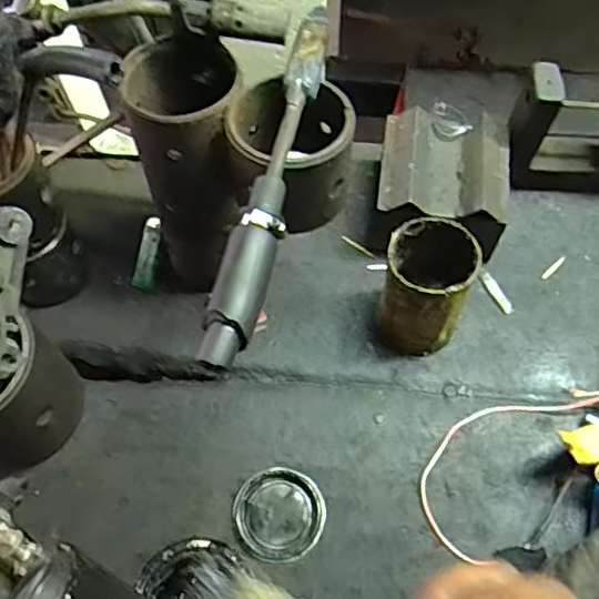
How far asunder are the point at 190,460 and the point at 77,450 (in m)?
0.102

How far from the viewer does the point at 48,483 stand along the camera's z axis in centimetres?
56.0

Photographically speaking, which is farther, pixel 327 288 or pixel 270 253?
pixel 327 288

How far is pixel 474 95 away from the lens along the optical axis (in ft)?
3.275

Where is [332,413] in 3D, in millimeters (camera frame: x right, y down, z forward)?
(30, 104, 582)

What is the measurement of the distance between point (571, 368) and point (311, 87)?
361mm

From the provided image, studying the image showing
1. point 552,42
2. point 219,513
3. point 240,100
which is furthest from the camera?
point 552,42

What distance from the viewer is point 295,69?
434mm

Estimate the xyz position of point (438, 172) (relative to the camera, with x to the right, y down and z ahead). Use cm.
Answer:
(13.2, -12.1, 60.8)

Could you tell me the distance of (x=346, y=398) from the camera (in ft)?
1.932

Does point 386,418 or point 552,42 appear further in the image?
point 552,42

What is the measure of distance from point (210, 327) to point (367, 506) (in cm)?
26.9

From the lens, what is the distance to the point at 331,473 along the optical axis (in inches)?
21.96

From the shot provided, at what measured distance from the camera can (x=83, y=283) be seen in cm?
65.4

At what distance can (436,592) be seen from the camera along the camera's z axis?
232 mm

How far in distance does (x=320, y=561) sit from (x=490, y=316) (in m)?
0.278

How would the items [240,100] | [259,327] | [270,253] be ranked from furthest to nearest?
[259,327] → [240,100] → [270,253]

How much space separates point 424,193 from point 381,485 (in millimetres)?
268

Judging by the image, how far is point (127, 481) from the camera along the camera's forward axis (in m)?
0.567

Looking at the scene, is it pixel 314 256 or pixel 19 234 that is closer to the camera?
pixel 19 234

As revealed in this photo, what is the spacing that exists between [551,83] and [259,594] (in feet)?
1.701

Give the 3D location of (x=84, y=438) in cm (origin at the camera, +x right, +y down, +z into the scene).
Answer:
(-19.5, 12.6, 58.0)

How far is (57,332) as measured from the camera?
0.627 meters
